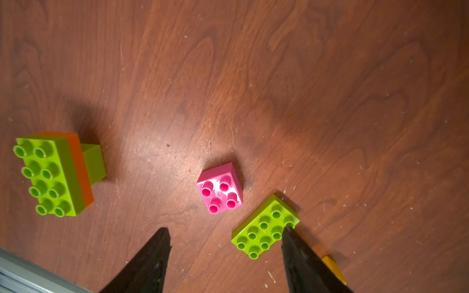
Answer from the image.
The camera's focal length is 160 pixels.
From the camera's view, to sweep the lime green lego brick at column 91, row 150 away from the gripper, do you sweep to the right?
no
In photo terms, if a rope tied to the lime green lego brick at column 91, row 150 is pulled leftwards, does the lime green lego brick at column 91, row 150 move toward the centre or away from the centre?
away from the centre
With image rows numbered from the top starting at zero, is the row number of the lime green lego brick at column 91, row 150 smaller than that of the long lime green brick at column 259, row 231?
yes
